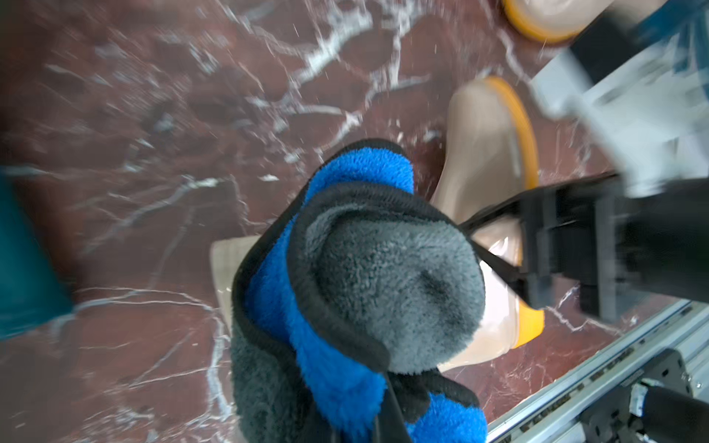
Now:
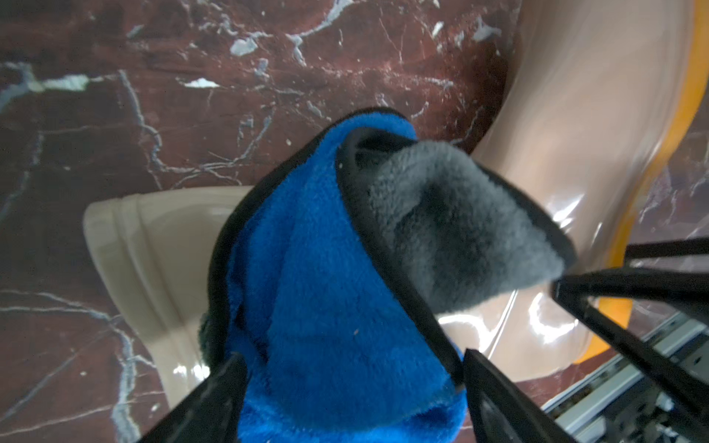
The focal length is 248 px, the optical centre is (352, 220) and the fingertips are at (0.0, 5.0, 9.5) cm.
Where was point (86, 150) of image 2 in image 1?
[212, 215]
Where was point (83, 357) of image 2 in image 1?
[196, 333]
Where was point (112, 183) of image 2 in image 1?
[222, 232]
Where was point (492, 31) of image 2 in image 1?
[435, 135]
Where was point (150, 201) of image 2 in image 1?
[242, 243]
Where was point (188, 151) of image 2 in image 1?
[261, 214]
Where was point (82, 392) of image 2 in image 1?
[193, 357]
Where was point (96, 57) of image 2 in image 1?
[221, 169]
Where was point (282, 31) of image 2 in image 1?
[311, 147]
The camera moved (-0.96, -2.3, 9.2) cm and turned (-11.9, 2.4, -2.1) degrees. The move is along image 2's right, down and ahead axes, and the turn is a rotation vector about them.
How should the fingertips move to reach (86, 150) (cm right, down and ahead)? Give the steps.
In image 1: (212, 215)
Lens distortion: small
With the camera's turn undone = (212, 215) rotated by (11.9, -2.4, 2.1) degrees = (195, 156)
Parallax in x = 195 - 86 = 109 px
Pixels from centre = 195 - 352 = -157 px
Depth = (focal length * move right - pixels from centre * move ahead) / parallax = (248 * (-0.96) - (-157) * 9.2) / 109 = (-238.08 - (-1444.4)) / 109 = 1206.32 / 109 = 11.1 cm
Right of the camera ≈ -11.9 cm
Down from the camera ≈ -2.9 cm
Offset = (right, down, depth) - fingertips = (-11.9, -2.9, 11.1) - (0.0, 5.0, 9.5) = (-11.9, -7.9, 1.6) cm
Between the fingers? no
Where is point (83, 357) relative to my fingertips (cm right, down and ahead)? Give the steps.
In image 1: (196, 333)
Lens distortion: small
With the camera's turn undone = (196, 333) rotated by (11.9, -2.4, 2.1) degrees = (189, 272)
Parallax in x = 189 - 83 = 106 px
Pixels from centre = 189 - 352 = -163 px
Depth = (focal length * move right - pixels from centre * move ahead) / parallax = (248 * (-0.96) - (-163) * 9.2) / 106 = (-238.08 - (-1499.6)) / 106 = 1261.52 / 106 = 11.9 cm
Right of the camera ≈ -13.0 cm
Down from the camera ≈ 6.2 cm
Offset = (right, down, depth) - fingertips = (-13.0, 6.2, 11.9) - (0.0, 5.0, 9.5) = (-13.0, 1.2, 2.4) cm
Between the fingers? no
